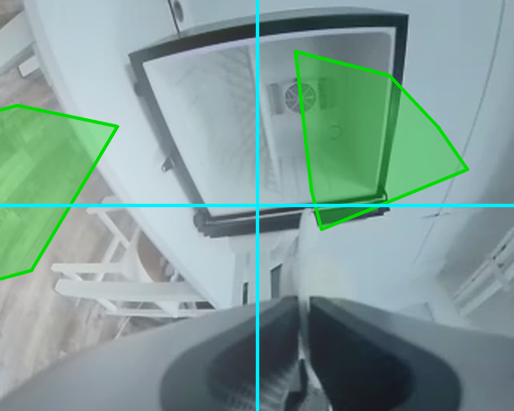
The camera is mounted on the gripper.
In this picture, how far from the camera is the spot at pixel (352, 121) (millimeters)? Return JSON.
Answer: {"answer_mm": 579}
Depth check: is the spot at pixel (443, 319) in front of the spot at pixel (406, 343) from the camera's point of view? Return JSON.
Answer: {"answer": false}
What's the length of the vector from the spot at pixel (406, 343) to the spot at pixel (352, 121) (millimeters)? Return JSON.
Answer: {"answer_mm": 622}
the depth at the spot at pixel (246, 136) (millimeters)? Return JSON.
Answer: {"answer_mm": 674}
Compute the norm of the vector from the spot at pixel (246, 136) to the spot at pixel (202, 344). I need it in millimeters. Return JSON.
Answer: {"answer_mm": 650}
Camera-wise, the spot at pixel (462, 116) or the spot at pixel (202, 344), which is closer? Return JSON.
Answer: {"answer": "spot at pixel (202, 344)"}
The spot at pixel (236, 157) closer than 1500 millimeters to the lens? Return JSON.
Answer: {"answer": true}
